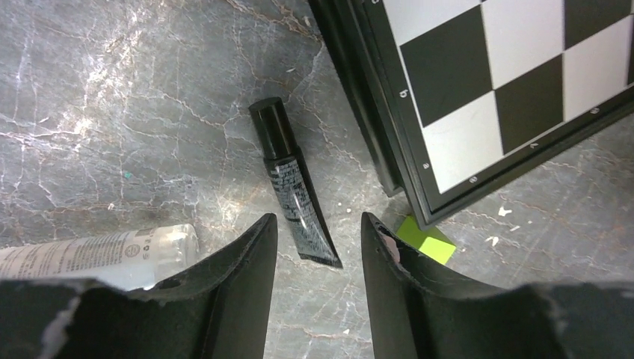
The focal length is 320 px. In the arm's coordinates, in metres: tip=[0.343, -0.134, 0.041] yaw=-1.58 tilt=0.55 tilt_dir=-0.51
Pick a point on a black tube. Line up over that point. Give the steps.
Black tube: at (287, 170)
Where the gripper would land: (316, 218)
Gap right in the image ≈ -0.011 m
Gap up in the image ≈ 0.024 m
Image right, in the arm's axes = (cos(yaw), sin(yaw)) = (cos(-1.58), sin(-1.58)) = (-0.009, -1.000)
Image up, in the arm's axes = (-sin(yaw), cos(yaw)) = (1.000, -0.009)
Move = gap right × image right + gap up × image up = -0.011 × (-0.009, -1.000) + 0.024 × (1.000, -0.009) = (0.024, 0.011) m
Goal = tip + move = (0.343, -0.134) + (0.024, 0.011) = (0.367, -0.123) m
Distance to move = √(0.024² + 0.011²) = 0.026 m
Already lined up (within 0.02 m)? 0.026 ≥ 0.02, so no
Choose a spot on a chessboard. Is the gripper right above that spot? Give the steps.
Chessboard: at (507, 70)
Where the gripper would land: (316, 218)
Gap right in the image ≈ 0.080 m
Gap up in the image ≈ 0.065 m
Image right, in the arm's axes = (cos(yaw), sin(yaw)) = (cos(-1.58), sin(-1.58)) = (-0.009, -1.000)
Image up, in the arm's axes = (-sin(yaw), cos(yaw)) = (1.000, -0.009)
Move = gap right × image right + gap up × image up = 0.080 × (-0.009, -1.000) + 0.065 × (1.000, -0.009) = (0.064, -0.081) m
Goal = tip + move = (0.343, -0.134) + (0.064, -0.081) = (0.407, -0.215) m
Distance to move = √(0.064² + (-0.081)²) = 0.103 m
Lined up (within 0.02 m)? 0.103 ≥ 0.02, so no
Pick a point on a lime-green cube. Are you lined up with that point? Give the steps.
Lime-green cube: at (428, 241)
Where the gripper would land: (316, 218)
Gap right in the image ≈ 0.067 m
Gap up in the image ≈ -0.029 m
Image right, in the arm's axes = (cos(yaw), sin(yaw)) = (cos(-1.58), sin(-1.58)) = (-0.009, -1.000)
Image up, in the arm's axes = (-sin(yaw), cos(yaw)) = (1.000, -0.009)
Move = gap right × image right + gap up × image up = 0.067 × (-0.009, -1.000) + (-0.029) × (1.000, -0.009) = (-0.030, -0.067) m
Goal = tip + move = (0.343, -0.134) + (-0.030, -0.067) = (0.313, -0.201) m
Distance to move = √((-0.030)² + (-0.067)²) = 0.073 m
Lined up (within 0.02 m)? 0.073 ≥ 0.02, so no
